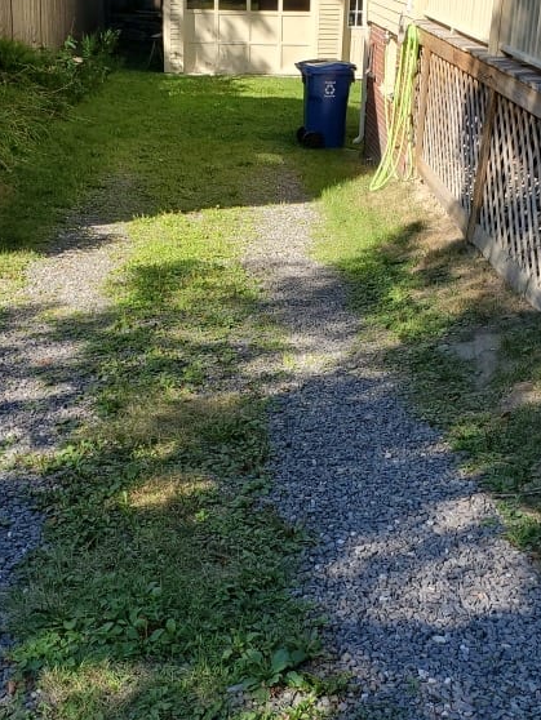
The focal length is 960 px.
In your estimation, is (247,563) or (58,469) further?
(58,469)

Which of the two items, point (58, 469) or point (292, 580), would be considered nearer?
point (292, 580)

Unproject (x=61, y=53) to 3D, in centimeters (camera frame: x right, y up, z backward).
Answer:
(-353, 518, -1631)

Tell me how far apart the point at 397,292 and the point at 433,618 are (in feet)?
12.5

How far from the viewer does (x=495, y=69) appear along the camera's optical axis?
6771 mm

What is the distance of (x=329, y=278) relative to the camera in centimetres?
761

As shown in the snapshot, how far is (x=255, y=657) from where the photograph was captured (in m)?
3.32

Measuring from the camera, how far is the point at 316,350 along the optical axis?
20.2ft

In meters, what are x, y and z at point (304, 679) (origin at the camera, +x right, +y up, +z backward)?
(0.11, -1.07, -3.22)

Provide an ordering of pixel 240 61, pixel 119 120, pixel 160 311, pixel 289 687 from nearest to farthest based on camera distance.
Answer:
pixel 289 687 → pixel 160 311 → pixel 119 120 → pixel 240 61

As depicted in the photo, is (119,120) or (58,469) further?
(119,120)

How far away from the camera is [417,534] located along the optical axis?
410 cm

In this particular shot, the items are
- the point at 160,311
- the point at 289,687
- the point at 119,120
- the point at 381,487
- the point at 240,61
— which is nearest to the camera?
the point at 289,687

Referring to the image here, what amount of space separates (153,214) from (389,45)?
3675 mm

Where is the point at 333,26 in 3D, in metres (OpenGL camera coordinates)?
(1.28, 6.74, -19.45)

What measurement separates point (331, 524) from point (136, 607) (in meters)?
1.01

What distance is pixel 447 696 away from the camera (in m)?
3.18

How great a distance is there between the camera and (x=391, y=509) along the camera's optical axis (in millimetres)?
4328

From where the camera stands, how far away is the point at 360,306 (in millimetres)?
6926

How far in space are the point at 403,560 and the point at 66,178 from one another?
7.50 meters

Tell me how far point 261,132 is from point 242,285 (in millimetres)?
7018

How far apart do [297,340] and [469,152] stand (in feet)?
8.78

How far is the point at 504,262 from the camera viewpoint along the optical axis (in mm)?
6725
